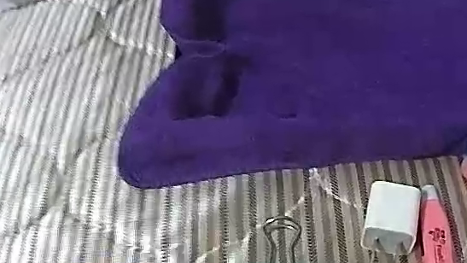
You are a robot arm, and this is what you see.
Is the white charger at [395, 203] less broad than 7 centimeters?
Answer: yes
Given the location of the white charger at [395, 203], what camera-frame translation (left/right, up/down, forward/back) would bring the pink pen at [438, 254] to it?
Answer: left by 2.2 centimeters; up by 2.6 centimeters; forward by 0.3 centimeters
